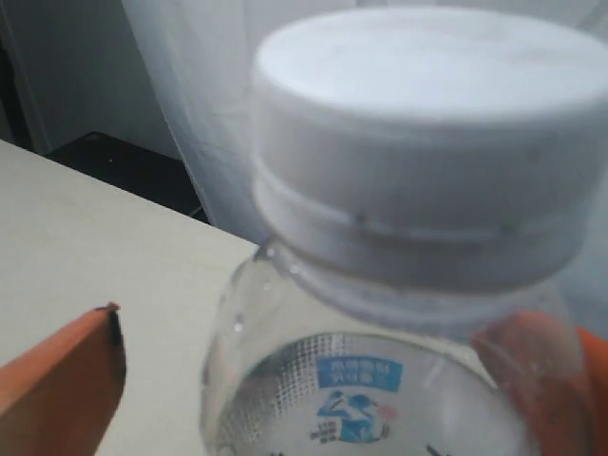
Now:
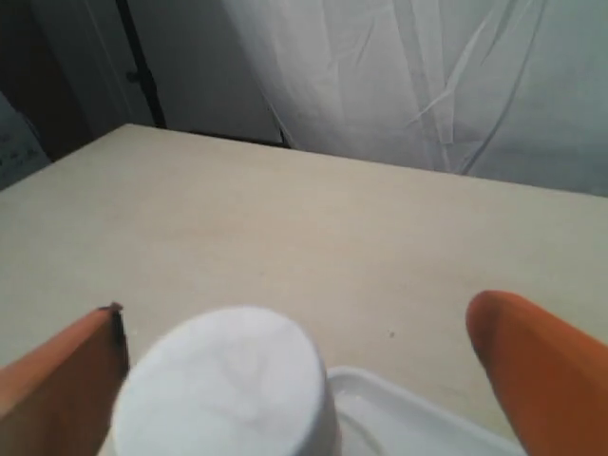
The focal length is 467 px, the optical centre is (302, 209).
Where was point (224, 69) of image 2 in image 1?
[135, 62]
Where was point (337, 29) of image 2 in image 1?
[261, 33]
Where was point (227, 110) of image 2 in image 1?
[137, 115]
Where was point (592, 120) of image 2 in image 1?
out of view
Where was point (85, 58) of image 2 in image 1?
out of view
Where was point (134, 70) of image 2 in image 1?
out of view
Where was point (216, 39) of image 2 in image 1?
[126, 21]
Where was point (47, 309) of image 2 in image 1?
out of view
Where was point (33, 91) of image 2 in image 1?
out of view
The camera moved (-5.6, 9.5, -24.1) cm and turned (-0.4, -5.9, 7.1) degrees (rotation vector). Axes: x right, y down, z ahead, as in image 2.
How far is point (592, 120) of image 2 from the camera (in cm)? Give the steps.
In image 1: out of view, so can't triangulate
Estimated depth ≈ 50.2 cm
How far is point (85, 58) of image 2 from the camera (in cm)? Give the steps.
In image 1: out of view, so can't triangulate
Estimated depth ≈ 149.1 cm
